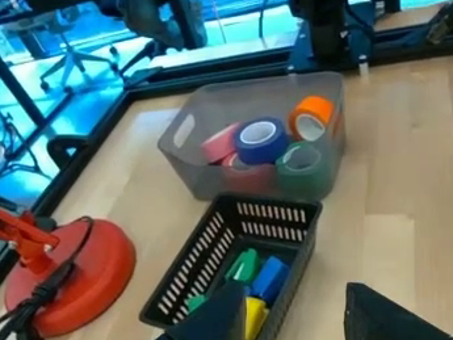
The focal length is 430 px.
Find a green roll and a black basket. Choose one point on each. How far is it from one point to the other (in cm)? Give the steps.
Green roll: pixel (303, 164), depth ~ 47.0 cm
Black basket: pixel (265, 223), depth ~ 42.8 cm
Difference in the image plane ~ 7.8 cm
Depth difference = 47.0 - 42.8 = 4.2 cm
Total distance = sqrt(difference in the image plane**2 + depth difference**2) = sqrt(7.8**2 + 4.2**2) = 8.9 cm
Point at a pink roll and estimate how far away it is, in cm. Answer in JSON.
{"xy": [218, 147], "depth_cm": 52.2}
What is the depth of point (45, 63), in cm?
347.8
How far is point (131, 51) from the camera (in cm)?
337.9
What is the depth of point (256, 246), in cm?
44.2
